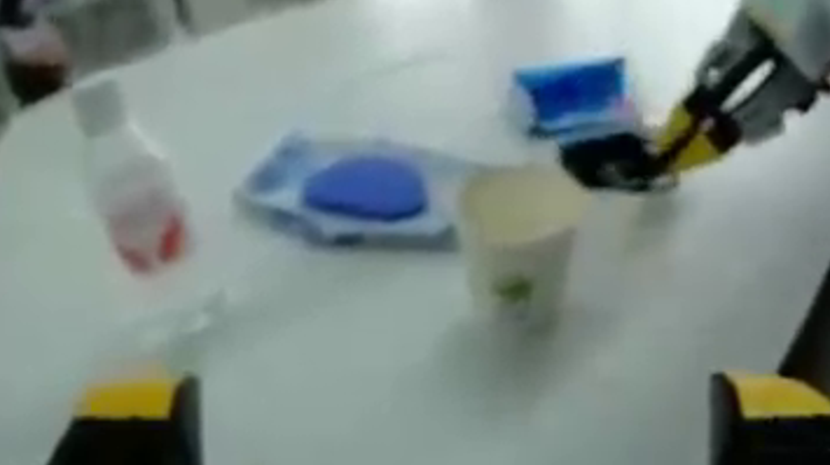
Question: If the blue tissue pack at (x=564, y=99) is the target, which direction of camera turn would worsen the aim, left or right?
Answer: left

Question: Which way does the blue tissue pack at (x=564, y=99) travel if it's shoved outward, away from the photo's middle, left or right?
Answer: right

